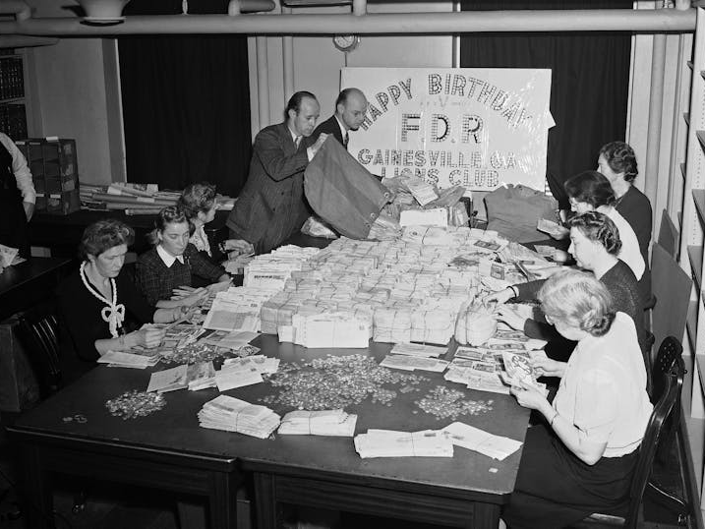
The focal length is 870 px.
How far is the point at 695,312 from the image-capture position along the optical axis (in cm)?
602

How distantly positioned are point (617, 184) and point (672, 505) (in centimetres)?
219

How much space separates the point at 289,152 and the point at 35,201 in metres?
2.64

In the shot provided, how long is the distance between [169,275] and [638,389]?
114 inches

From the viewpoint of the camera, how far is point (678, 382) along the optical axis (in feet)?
11.9

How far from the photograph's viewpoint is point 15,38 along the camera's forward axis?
27.0ft

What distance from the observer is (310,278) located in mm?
5067

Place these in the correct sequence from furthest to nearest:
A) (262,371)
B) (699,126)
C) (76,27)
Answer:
(76,27) > (699,126) > (262,371)

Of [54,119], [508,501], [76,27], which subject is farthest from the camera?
[54,119]

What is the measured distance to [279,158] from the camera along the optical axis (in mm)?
6326

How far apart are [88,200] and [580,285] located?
618 cm

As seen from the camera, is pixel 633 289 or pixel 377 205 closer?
pixel 633 289

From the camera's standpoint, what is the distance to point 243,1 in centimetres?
777

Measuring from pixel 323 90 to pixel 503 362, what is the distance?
16.6 ft

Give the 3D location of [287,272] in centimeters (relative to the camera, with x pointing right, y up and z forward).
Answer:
(-38, -5, 517)

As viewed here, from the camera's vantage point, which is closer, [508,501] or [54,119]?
[508,501]

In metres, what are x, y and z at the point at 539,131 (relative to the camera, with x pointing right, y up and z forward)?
(1.69, 1.20, 7.87)

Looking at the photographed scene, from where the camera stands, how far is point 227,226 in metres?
7.25

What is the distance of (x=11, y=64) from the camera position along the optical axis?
8678mm

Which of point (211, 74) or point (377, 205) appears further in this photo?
point (211, 74)

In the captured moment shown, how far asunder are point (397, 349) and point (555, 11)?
3.64 meters

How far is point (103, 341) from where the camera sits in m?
4.44

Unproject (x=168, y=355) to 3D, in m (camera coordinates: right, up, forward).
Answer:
(-0.91, -0.45, 4.33)
